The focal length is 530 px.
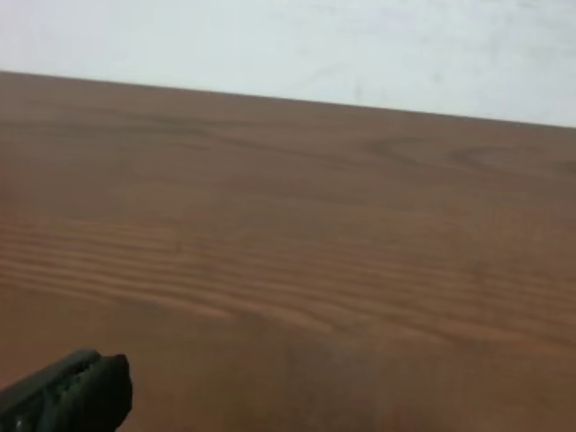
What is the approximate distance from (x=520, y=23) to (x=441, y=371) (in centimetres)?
39.6

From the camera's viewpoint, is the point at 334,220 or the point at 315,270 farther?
the point at 334,220

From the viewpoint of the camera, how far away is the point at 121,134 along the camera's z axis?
54.9 centimetres

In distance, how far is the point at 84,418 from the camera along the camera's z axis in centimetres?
8.6

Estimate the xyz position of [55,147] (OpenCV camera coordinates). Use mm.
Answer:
(-215, -65, 527)

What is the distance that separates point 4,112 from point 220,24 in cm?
24.4

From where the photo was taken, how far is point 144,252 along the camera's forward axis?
39.4cm

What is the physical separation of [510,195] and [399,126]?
0.160 m

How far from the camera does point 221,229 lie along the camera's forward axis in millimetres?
414

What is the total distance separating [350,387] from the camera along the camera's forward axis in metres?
0.291

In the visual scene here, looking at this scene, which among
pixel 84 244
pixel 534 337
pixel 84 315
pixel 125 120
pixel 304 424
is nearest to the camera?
pixel 304 424

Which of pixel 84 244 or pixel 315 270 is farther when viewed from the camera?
pixel 84 244

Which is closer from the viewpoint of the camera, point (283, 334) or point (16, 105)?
point (283, 334)

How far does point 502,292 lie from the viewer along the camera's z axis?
0.347 metres

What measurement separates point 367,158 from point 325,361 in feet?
0.812

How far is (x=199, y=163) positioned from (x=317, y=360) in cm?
25.4

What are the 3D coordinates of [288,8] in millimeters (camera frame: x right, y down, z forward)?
(1, -225, 567)

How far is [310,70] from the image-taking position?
0.598 meters

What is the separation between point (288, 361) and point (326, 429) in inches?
1.93

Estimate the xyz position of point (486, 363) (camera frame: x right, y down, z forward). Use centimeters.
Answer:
(11.7, 8.8, 29.9)

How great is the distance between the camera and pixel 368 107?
605mm

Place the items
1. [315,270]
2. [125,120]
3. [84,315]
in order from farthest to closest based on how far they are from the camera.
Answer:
[125,120] > [315,270] > [84,315]

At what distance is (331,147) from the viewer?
1.715 feet
